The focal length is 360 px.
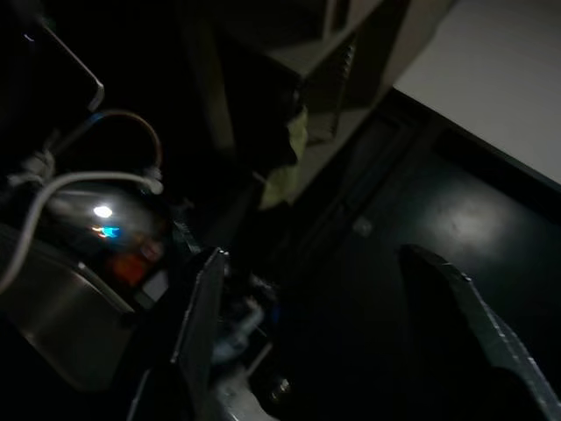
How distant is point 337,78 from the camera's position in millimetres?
932

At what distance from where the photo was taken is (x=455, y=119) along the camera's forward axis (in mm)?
1186

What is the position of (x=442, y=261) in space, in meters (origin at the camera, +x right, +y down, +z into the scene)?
(0.040, 0.014, 0.091)

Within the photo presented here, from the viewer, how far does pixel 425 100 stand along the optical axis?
3.976 ft

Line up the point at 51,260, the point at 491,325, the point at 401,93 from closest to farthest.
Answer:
the point at 491,325, the point at 51,260, the point at 401,93

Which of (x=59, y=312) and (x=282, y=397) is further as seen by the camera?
(x=282, y=397)

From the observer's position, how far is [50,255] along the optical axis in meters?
0.691

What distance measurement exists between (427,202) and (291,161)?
0.558 meters

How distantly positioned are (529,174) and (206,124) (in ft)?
3.316

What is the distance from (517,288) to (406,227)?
36.5 cm

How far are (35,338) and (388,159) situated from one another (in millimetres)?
1059

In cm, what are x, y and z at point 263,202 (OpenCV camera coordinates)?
(-6.0, -1.4, 89.8)

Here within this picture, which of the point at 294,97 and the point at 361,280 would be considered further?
the point at 361,280

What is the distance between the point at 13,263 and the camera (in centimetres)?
42.1

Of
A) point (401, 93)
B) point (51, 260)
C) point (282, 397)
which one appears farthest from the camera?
point (401, 93)

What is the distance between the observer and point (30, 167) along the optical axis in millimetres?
597

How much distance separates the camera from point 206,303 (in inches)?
3.35

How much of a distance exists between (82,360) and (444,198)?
1.076 meters

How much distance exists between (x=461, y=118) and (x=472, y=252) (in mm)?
447

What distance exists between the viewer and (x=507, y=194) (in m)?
1.149

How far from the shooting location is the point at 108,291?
2.567ft

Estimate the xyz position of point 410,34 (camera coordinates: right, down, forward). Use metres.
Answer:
(0.360, -0.504, 1.030)

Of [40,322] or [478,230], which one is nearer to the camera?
[40,322]
